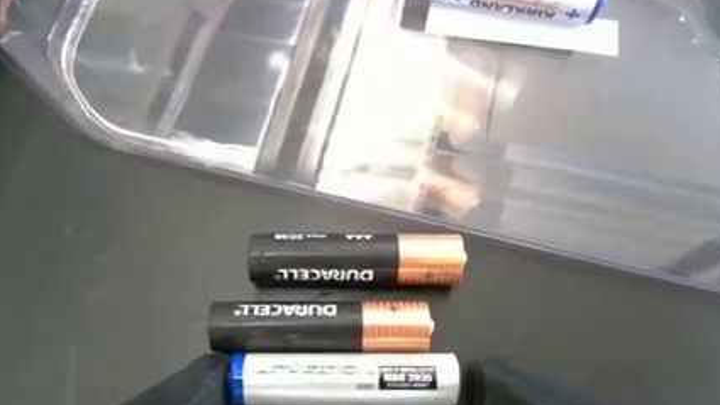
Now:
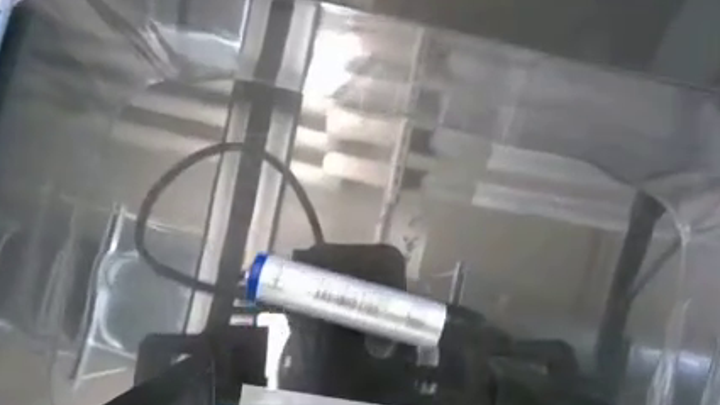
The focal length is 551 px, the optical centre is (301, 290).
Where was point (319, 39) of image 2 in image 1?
out of view
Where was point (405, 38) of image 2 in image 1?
out of view
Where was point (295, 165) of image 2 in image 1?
out of view
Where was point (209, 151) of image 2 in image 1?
out of view
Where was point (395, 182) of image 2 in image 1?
out of view
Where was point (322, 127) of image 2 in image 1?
out of view
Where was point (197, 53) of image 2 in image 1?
out of view
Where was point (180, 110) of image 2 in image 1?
out of view
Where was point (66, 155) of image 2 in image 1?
out of view
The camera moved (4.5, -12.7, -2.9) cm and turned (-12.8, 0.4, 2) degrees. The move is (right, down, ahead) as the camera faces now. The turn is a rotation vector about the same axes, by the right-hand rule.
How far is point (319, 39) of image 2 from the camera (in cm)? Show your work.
Match in image 1: out of view, so can't triangulate
Estimated depth ~ 13.1 cm
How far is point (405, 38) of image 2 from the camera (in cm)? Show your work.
Match in image 1: out of view, so can't triangulate
Estimated depth ~ 13.0 cm
